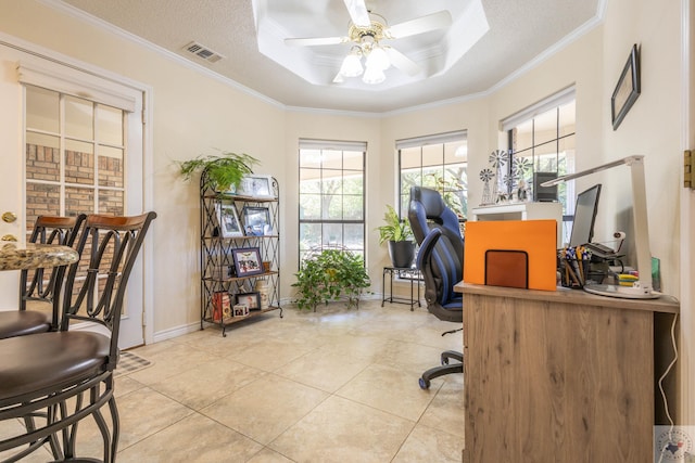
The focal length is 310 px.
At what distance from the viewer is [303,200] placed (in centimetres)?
420

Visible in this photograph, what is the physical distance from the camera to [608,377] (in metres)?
0.98

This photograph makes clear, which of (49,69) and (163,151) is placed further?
(163,151)

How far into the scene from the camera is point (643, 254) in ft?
3.34

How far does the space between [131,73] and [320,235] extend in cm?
260

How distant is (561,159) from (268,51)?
9.43ft

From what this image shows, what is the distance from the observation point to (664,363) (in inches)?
38.6

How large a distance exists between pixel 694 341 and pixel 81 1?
3.60 m

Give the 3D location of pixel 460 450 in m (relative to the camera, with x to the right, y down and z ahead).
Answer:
(0.51, 0.99, 1.40)

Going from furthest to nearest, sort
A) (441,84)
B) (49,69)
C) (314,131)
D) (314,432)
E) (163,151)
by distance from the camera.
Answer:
1. (314,131)
2. (441,84)
3. (163,151)
4. (49,69)
5. (314,432)

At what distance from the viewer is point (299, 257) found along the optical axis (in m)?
4.13

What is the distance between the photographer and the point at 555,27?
2471 millimetres

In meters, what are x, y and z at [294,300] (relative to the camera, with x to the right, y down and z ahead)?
(-0.68, 0.90, 4.03)

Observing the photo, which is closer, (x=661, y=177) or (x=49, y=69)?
(x=661, y=177)

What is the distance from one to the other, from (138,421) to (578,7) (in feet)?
12.6

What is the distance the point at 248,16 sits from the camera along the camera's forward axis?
2363 millimetres

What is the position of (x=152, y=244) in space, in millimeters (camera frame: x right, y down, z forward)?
(-1683, 113, 2691)

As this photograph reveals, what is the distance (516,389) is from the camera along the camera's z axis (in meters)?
1.11

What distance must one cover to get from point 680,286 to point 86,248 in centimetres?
350

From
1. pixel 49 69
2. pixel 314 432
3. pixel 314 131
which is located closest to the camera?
pixel 314 432

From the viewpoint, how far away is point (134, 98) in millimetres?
2570

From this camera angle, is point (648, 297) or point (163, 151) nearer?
point (648, 297)

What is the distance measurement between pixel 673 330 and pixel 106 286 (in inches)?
72.4
